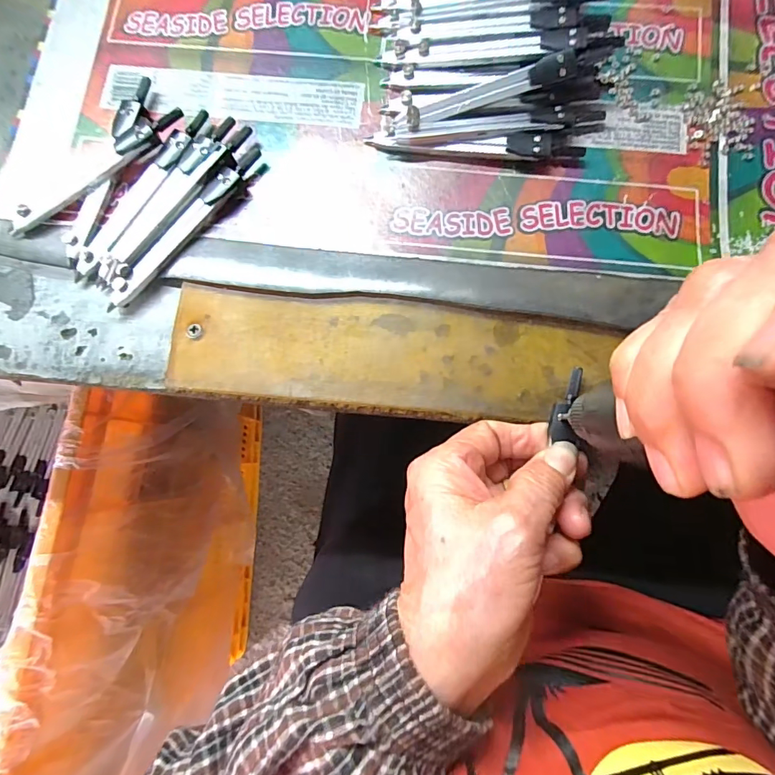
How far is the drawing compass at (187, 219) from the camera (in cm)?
24.0
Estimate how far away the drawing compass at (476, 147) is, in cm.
23.9
